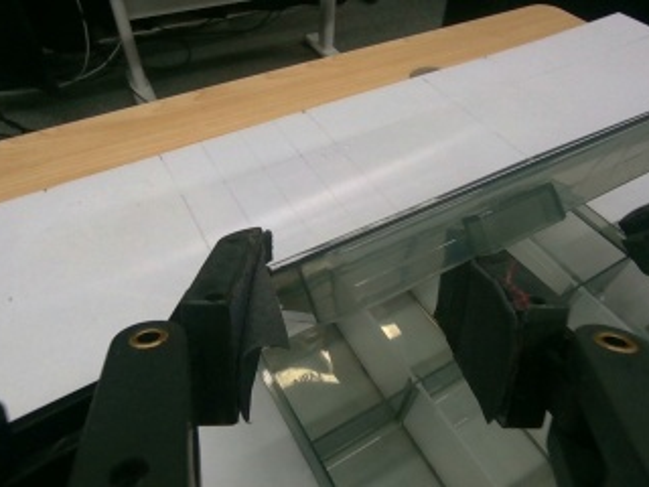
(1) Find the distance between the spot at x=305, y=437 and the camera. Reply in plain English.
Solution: From the lens, the spot at x=305, y=437 is about 6.5 inches away.
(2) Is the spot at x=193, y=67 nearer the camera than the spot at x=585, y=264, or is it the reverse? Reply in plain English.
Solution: From the camera's viewpoint, the closer of the spot at x=193, y=67 and the spot at x=585, y=264 is the spot at x=585, y=264.
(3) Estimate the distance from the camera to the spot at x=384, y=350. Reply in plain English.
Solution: The estimated depth of the spot at x=384, y=350 from the camera is 7.4 inches.
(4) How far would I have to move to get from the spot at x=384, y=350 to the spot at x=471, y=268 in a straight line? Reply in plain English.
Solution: The distance separating the spot at x=384, y=350 and the spot at x=471, y=268 is roughly 4.1 inches.
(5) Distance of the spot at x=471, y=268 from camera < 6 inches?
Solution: yes
